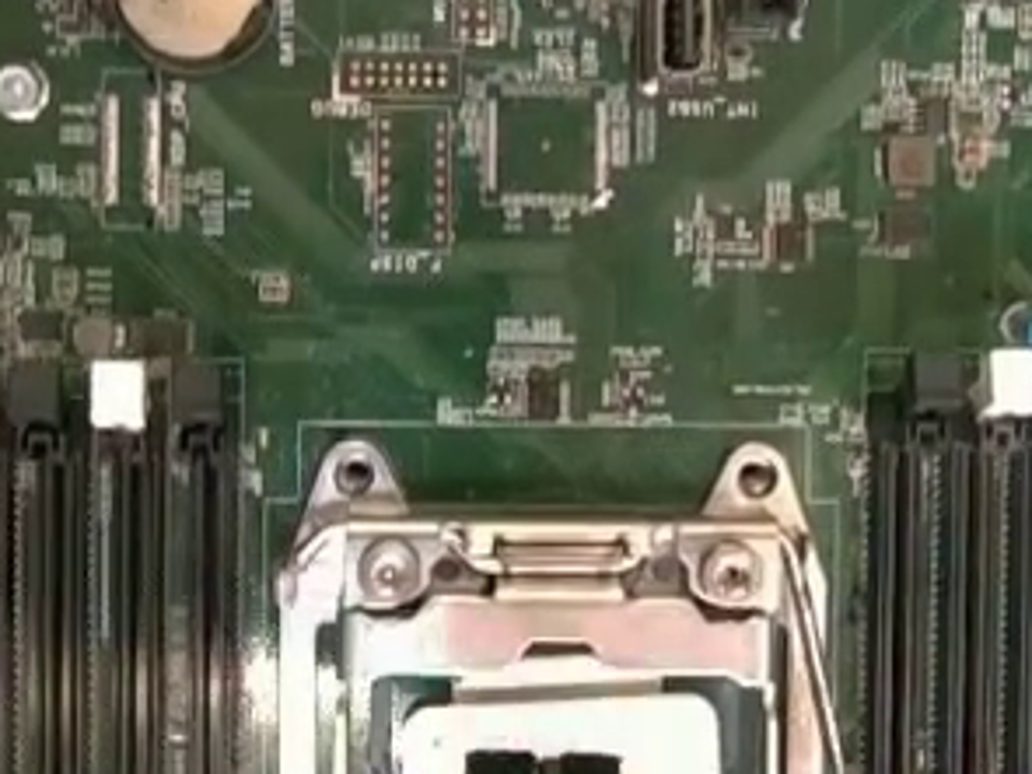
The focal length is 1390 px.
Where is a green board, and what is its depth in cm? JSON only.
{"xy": [512, 124], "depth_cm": 19.3}
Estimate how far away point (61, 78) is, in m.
0.19
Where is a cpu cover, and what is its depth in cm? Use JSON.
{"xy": [564, 632], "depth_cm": 18.6}
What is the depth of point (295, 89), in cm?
19.2
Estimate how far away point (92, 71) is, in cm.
19.0
